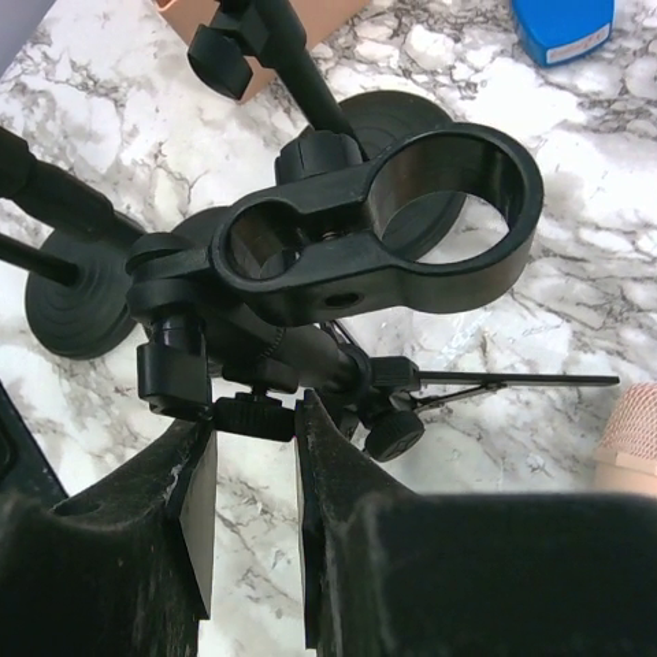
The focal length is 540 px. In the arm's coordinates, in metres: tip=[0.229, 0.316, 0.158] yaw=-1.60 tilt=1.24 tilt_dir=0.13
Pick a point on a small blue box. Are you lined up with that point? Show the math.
Small blue box: pixel (560, 30)
Going straight down, the gripper lands at: (265, 402)
Gap right in the picture ≈ 0.109 m
Gap up in the picture ≈ 0.201 m
Picture right, in the arm's axes = (cos(yaw), sin(yaw)) = (cos(-1.60), sin(-1.60)) = (-0.029, -1.000)
Picture up, in the arm's axes = (-sin(yaw), cos(yaw)) = (1.000, -0.029)
Move = gap right × picture right + gap up × picture up = 0.109 × (-0.029, -1.000) + 0.201 × (1.000, -0.029) = (0.198, -0.115) m
Goal = tip + move = (0.229, 0.316) + (0.198, -0.115) = (0.427, 0.201) m
Length of the move = √(0.198² + (-0.115)²) = 0.229 m
Lined up (within 0.02 m)? 0.229 ≥ 0.02, so no
